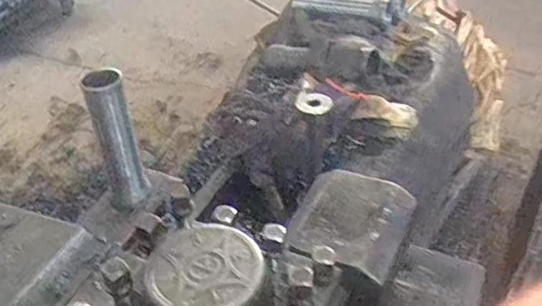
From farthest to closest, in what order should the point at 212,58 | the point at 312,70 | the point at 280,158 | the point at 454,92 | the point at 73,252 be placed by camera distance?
the point at 212,58 > the point at 454,92 > the point at 312,70 > the point at 280,158 > the point at 73,252

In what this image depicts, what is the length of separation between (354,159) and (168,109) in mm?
1611

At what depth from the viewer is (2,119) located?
2475 mm

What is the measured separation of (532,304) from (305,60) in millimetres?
632

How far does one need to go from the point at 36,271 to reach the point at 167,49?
2.099m

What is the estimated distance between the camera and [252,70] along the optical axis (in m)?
0.981

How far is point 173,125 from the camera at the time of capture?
219.4 cm

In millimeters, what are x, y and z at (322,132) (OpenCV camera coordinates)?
(74, -30, 814)

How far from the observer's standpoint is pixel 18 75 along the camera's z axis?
103.20 inches

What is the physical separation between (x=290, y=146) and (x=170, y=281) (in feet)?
1.492

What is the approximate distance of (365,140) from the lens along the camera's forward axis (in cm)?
84.6

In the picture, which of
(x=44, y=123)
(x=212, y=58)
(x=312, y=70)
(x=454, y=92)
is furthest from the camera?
(x=212, y=58)

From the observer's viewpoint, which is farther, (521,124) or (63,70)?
(63,70)

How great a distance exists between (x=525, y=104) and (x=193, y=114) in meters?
1.372

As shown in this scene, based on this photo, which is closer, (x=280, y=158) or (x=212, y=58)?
(x=280, y=158)

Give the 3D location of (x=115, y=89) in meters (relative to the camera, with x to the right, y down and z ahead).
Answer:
(-0.181, -0.074, 0.652)

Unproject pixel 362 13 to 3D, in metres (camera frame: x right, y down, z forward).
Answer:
(0.167, -0.254, 1.026)

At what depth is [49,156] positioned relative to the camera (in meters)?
2.147

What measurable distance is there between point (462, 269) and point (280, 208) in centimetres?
28.5

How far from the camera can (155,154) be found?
2.128m

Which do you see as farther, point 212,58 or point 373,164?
point 212,58

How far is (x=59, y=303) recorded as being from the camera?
1.937 ft

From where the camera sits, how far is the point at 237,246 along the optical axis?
408 millimetres
